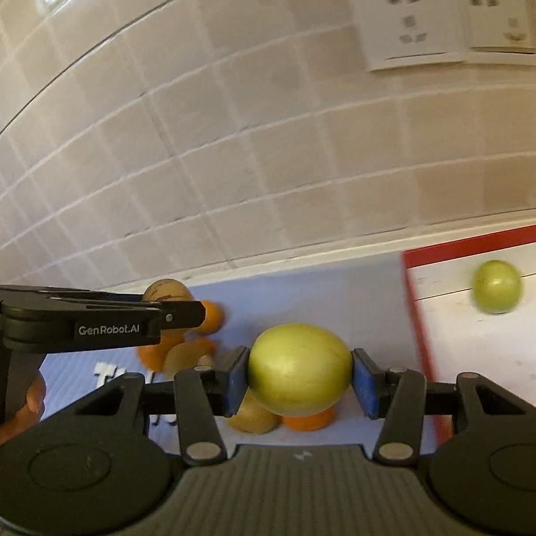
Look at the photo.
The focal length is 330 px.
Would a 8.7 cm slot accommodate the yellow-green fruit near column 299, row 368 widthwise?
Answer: yes
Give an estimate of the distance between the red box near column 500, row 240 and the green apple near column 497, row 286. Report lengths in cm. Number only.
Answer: 4.8
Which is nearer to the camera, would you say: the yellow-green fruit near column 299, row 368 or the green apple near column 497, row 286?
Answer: yellow-green fruit
